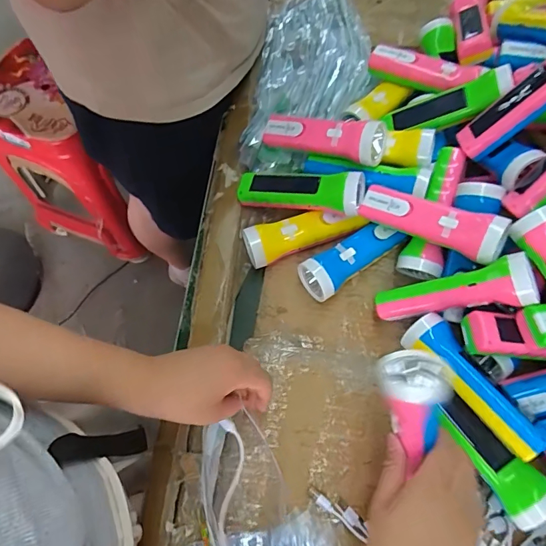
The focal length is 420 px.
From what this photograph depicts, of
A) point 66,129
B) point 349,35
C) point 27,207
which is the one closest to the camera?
point 349,35

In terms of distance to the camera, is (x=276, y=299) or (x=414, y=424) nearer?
(x=414, y=424)

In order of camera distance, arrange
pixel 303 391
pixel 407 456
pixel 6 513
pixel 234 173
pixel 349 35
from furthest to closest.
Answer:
1. pixel 349 35
2. pixel 234 173
3. pixel 303 391
4. pixel 407 456
5. pixel 6 513

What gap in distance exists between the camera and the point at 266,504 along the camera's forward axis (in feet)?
1.495

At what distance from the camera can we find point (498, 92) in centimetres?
50.1

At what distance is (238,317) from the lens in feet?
1.755

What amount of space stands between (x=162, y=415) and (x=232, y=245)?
0.255 meters

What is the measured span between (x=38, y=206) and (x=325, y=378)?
3.592 feet

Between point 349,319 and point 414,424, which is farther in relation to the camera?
point 349,319

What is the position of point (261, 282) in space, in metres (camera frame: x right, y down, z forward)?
(-0.015, 0.013, 0.553)

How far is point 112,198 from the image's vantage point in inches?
41.35

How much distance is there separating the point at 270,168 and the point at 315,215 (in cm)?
11.0

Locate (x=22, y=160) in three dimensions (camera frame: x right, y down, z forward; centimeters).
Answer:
(-60.1, -27.1, 101.9)

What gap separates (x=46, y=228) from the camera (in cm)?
139.9

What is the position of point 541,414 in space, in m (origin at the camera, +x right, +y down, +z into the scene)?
(0.277, 0.146, 0.438)

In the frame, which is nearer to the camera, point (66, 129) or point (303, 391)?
point (303, 391)

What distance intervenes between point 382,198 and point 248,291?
20.2 centimetres

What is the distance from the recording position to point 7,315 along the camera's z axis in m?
0.327

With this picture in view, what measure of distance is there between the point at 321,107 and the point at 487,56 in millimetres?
236

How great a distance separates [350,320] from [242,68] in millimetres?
392

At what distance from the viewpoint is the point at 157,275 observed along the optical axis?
136.4cm

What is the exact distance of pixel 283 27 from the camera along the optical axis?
70.3 centimetres

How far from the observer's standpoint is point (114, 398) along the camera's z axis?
1.112 ft
